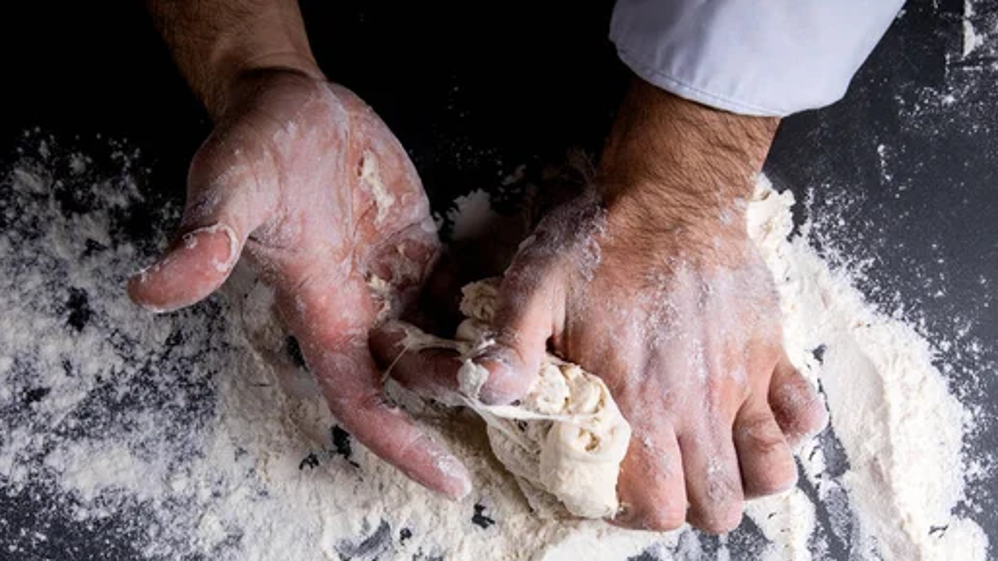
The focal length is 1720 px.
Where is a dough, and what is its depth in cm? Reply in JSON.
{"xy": [548, 422], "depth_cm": 66.4}
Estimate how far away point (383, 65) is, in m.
0.741
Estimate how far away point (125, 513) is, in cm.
73.6
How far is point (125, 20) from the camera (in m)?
0.733
